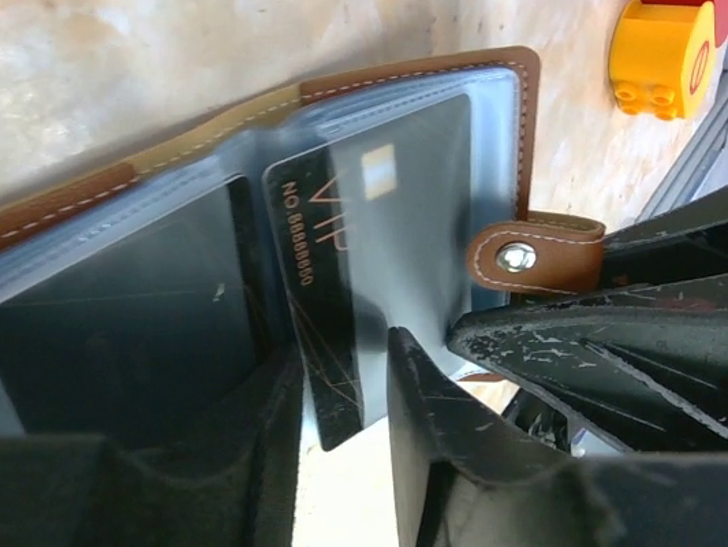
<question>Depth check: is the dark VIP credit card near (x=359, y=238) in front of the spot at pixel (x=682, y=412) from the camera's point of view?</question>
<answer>yes</answer>
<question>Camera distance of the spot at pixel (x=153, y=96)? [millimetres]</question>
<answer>102</answer>
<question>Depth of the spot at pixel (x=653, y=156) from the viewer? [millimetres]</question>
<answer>391</answer>
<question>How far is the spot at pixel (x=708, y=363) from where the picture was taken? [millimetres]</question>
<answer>149</answer>
